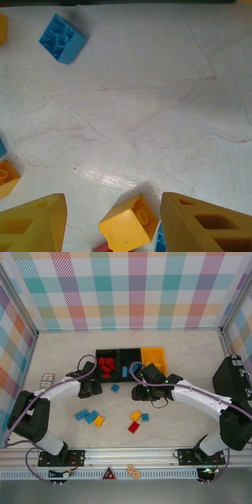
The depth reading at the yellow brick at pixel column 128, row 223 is 6.8in.
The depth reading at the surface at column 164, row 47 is 7.1in.
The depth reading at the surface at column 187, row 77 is 6.9in.
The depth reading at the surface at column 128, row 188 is 8.0in.
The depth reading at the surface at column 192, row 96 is 6.9in.
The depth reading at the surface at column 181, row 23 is 6.8in.
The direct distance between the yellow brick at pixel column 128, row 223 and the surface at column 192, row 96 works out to 4.7in.
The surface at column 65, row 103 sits 8.6in from the camera.
